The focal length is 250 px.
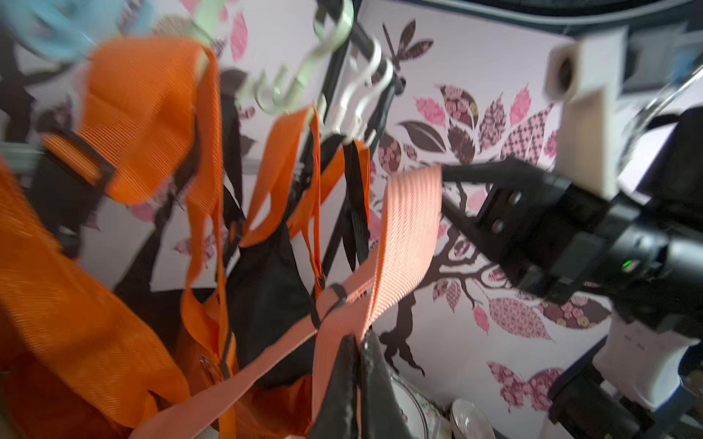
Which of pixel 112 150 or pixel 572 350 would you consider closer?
pixel 112 150

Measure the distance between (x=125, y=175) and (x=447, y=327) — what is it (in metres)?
0.825

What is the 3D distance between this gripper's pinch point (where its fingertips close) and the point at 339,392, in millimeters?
30

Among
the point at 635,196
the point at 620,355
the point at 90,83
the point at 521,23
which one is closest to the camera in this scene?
the point at 90,83

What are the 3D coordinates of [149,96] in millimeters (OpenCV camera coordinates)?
(-113, -59, 135)

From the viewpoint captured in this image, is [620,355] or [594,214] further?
[620,355]

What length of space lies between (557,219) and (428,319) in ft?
2.300

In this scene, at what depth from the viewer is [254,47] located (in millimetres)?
522

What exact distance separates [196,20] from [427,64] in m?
0.569

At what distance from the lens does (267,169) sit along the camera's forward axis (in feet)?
0.950

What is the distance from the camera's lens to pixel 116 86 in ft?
0.431

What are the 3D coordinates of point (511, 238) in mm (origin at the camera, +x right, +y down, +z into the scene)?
(109, 18, 170)

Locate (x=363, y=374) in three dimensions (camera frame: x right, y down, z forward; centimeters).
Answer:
(0.3, 4.5, 7.2)

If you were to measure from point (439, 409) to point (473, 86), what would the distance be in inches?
35.82

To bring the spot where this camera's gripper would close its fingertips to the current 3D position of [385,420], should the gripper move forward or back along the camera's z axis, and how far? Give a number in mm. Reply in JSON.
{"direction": "back", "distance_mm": 37}

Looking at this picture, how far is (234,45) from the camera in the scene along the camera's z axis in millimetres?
484

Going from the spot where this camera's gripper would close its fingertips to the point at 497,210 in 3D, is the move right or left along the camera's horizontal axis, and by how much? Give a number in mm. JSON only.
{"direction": "right", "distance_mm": 104}

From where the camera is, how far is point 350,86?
0.337 meters

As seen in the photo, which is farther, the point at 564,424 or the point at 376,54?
the point at 564,424

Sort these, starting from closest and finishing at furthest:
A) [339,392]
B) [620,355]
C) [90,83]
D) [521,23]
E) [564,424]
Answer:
[339,392], [90,83], [620,355], [564,424], [521,23]

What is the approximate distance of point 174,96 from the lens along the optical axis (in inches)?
5.66

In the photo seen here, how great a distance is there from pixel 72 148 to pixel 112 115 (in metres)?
0.025

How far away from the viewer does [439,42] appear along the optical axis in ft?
2.262

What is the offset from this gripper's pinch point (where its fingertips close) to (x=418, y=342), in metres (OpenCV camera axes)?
(0.208, 0.349, 0.700)

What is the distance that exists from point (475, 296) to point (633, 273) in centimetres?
61.5

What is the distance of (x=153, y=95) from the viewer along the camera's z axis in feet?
0.443

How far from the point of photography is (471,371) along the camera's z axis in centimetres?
74.2
